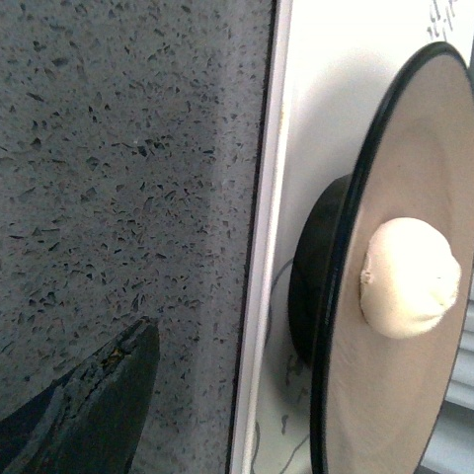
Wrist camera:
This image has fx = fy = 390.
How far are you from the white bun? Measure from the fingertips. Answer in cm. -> 8.0 cm
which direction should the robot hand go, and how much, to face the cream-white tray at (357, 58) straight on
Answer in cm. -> 3.3 cm right and 5.0 cm up
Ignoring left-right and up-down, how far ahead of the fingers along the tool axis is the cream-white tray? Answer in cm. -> 14.9 cm
